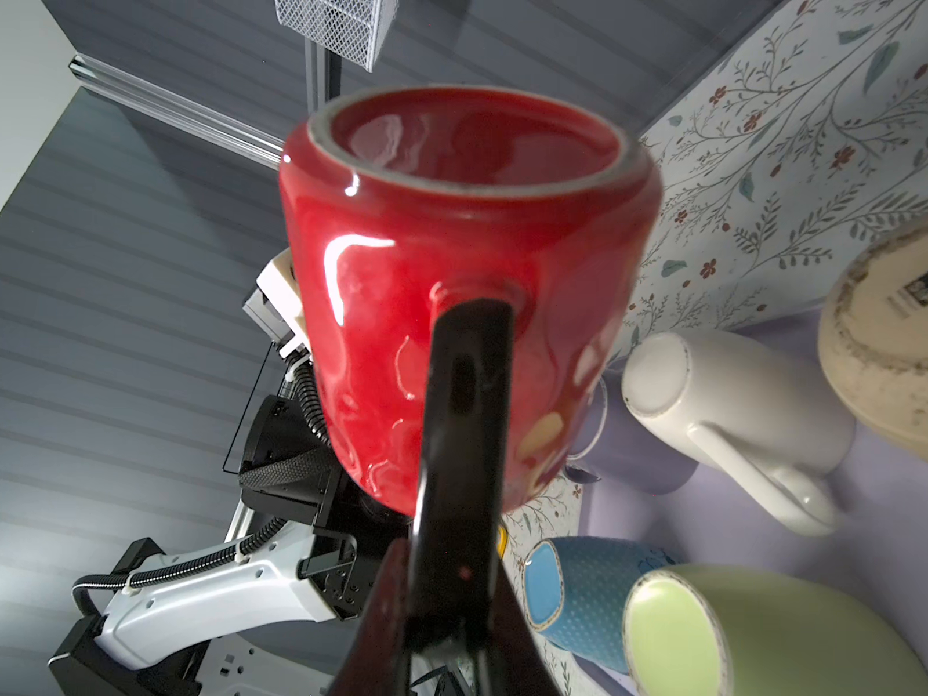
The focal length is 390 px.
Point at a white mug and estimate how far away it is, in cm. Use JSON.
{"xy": [734, 402], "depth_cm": 20.8}
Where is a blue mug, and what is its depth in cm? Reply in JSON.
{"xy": [583, 573], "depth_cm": 25.7}
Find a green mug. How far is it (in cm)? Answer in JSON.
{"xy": [727, 629], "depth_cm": 15.9}
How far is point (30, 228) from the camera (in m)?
0.701
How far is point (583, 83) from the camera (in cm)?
53.0
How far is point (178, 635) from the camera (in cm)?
30.9
